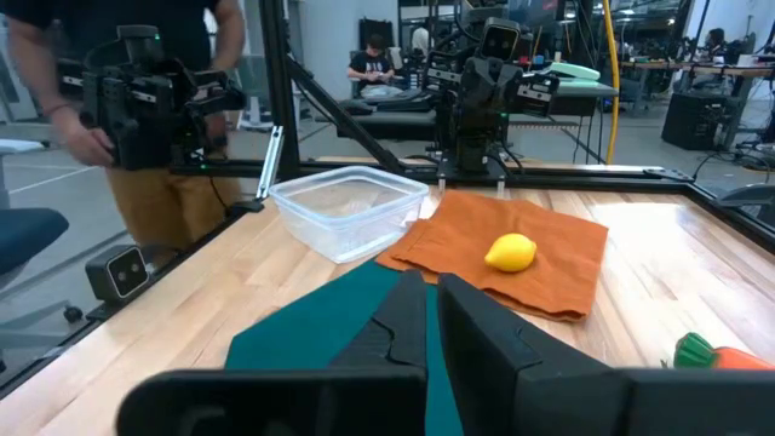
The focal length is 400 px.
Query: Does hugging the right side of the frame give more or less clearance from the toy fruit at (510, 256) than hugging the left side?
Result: less
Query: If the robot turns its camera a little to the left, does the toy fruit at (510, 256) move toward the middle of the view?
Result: no
